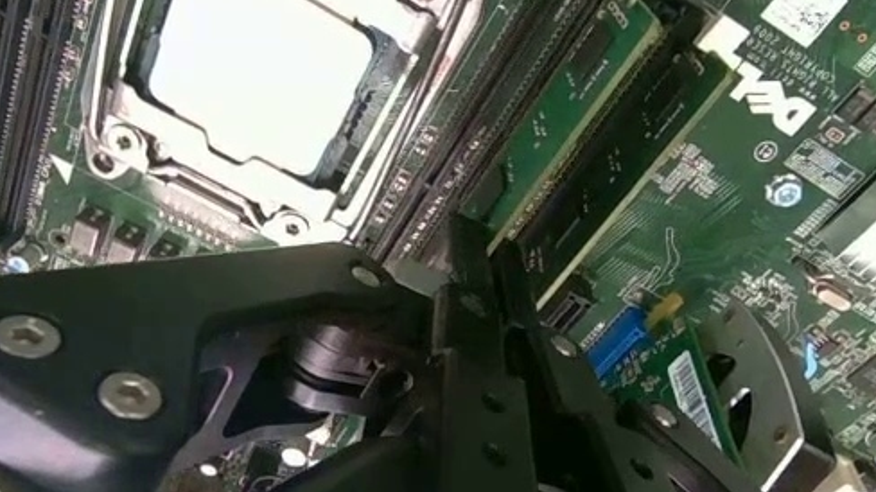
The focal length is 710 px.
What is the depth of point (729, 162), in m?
0.167
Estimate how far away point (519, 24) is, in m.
0.153
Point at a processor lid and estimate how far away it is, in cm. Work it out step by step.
Pixel: (254, 56)
Edge pixels: (165, 17), (341, 121)
Span in the image = √((341 − 165)² + (121 − 17)²) = 204 px
Real span ≈ 4.4 cm
Distance from the camera = focal length × real span ÷ span in the image = 710 × 4.4 ÷ 204 = 15.3 cm
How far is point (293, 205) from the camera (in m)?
0.181
